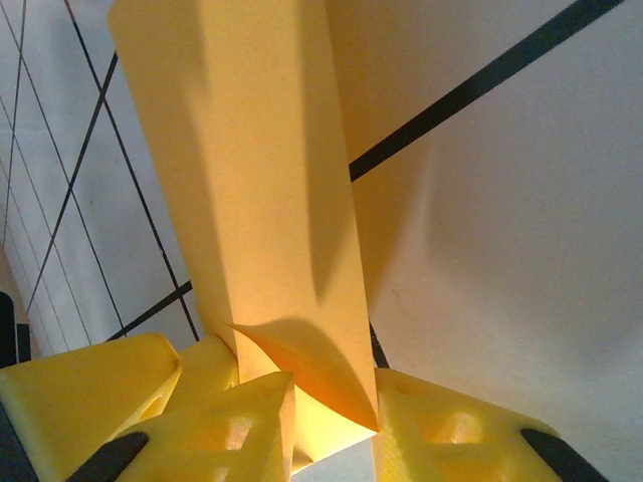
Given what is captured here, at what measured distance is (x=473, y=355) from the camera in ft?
0.267

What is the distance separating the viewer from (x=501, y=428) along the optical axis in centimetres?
6.3

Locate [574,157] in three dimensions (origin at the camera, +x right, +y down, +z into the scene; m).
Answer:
(0.039, -0.014, 0.061)

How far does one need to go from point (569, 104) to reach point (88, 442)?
0.379 ft

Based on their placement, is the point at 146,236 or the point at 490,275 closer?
the point at 490,275

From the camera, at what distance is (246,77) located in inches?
3.90

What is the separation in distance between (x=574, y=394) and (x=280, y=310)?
74mm

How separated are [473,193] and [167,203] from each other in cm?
12.7

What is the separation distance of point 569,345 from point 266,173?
0.251 ft

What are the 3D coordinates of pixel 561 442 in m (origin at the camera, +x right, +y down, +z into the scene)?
(0.036, 0.030, 0.059)

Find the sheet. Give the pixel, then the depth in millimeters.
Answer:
(261, 181), 106 millimeters

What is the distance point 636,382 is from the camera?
6.2 cm

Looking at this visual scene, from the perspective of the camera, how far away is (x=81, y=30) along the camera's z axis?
18.3 cm

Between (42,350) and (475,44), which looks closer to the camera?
(475,44)

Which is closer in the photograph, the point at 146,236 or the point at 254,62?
the point at 254,62

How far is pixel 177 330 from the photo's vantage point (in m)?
0.188

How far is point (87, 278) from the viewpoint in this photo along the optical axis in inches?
10.94

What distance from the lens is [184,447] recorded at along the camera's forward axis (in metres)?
0.064
